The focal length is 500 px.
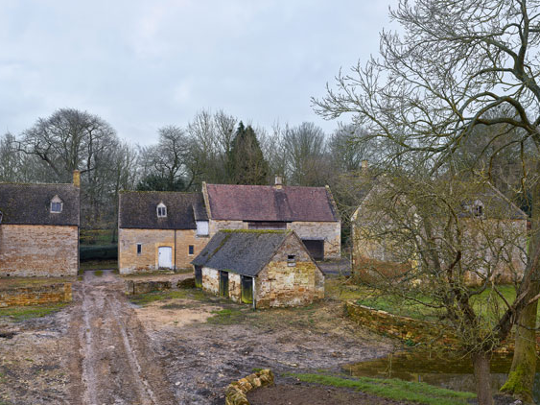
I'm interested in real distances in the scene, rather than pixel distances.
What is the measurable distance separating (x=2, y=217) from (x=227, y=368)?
24.1m

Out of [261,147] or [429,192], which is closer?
[429,192]

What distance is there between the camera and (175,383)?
1334 cm

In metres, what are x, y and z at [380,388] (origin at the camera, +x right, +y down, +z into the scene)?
(2.51, 4.44, 13.16)

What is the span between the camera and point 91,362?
14640 mm

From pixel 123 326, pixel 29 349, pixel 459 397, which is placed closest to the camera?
pixel 459 397

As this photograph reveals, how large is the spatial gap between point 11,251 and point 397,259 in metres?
30.2

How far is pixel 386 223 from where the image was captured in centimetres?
995

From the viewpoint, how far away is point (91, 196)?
48.7m

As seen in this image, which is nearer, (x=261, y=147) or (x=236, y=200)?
(x=236, y=200)

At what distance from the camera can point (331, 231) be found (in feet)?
139

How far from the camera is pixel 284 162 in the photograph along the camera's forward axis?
54303mm

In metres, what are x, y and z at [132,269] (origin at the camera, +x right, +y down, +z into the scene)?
(-10.21, 4.93, 35.98)

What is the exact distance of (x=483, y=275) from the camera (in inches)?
323

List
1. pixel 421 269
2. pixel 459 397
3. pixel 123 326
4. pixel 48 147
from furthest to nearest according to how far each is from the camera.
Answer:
pixel 48 147 > pixel 123 326 > pixel 459 397 > pixel 421 269

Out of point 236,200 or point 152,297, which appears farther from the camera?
point 236,200

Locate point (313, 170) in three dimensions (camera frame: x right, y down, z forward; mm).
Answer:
(3873, -3249, 50411)

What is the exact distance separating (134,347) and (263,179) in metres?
33.2

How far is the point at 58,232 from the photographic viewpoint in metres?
33.0

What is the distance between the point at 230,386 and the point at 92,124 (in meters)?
42.3

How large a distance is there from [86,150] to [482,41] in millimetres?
43967

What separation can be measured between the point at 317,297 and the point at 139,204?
1720 centimetres

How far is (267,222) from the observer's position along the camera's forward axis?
130 ft
